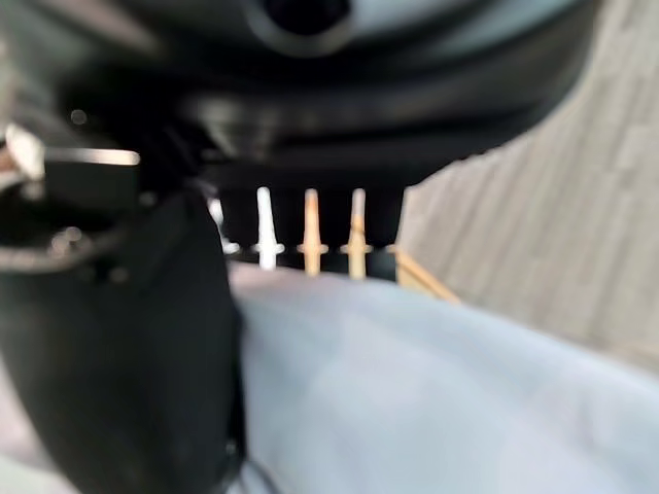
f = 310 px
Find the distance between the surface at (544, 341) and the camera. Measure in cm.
~9.3 centimetres

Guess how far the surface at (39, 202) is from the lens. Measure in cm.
~5.0 centimetres

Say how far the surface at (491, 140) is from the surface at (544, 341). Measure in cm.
~6.3 centimetres

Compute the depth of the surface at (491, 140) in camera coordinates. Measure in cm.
~7.0 centimetres

